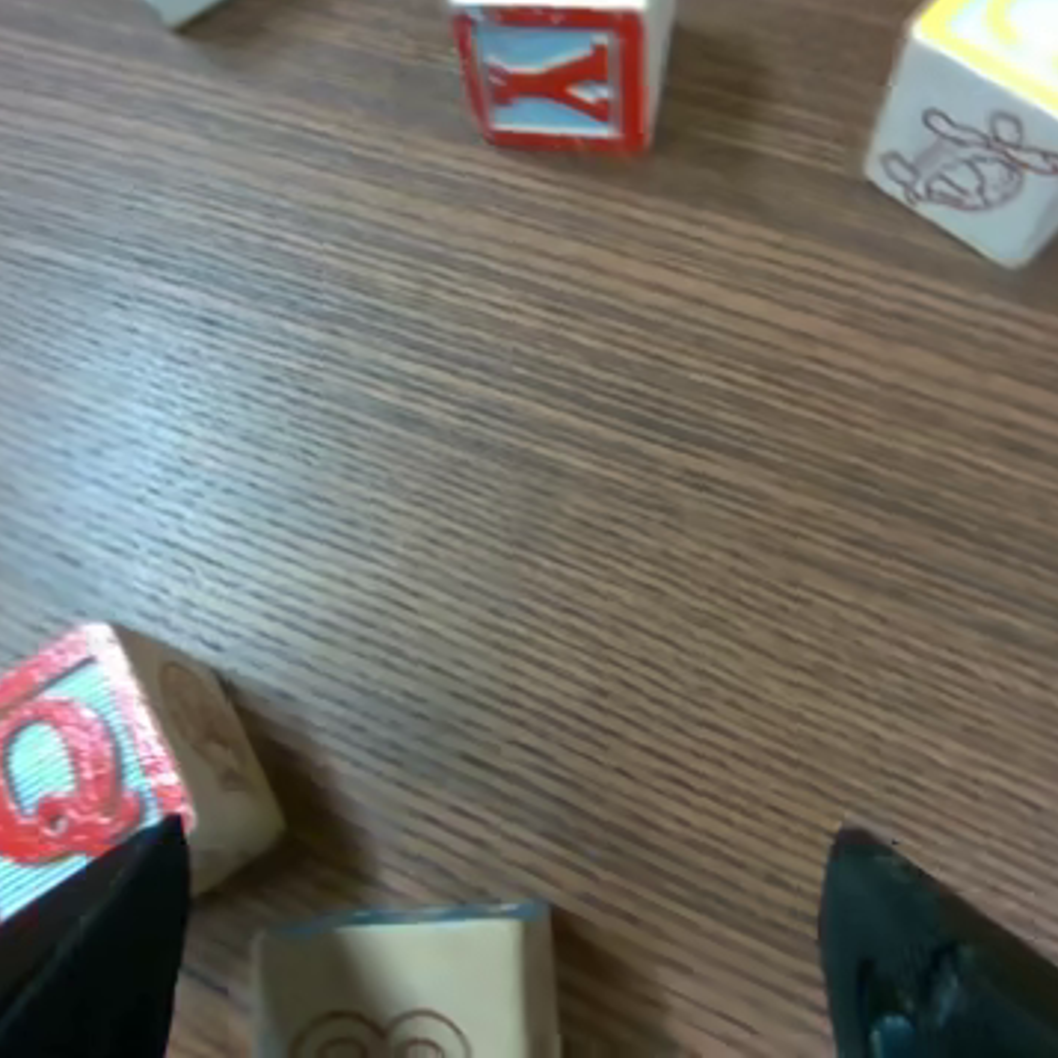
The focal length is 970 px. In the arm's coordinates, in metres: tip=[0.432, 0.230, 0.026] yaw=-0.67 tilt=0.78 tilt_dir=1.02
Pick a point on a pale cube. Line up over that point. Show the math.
Pale cube: at (410, 982)
Going straight down, the gripper lands at: (532, 872)
Gap right in the image ≈ -0.011 m
Gap up in the image ≈ -0.011 m
Image right, in the arm's axes = (cos(yaw), sin(yaw)) = (cos(-0.67), sin(-0.67)) = (0.784, -0.621)
Image up, in the arm's axes = (-sin(yaw), cos(yaw)) = (0.621, 0.784)
Move = gap right × image right + gap up × image up = -0.011 × (0.784, -0.621) + (-0.011) × (0.621, 0.784) = (-0.015, -0.002) m
Goal = tip + move = (0.432, 0.230) + (-0.015, -0.002) = (0.417, 0.228) m
Distance to move = √((-0.015)² + (-0.002)²) = 0.015 m
Lined up to begin with (within 0.02 m)? 0.015 < 0.02, so yes
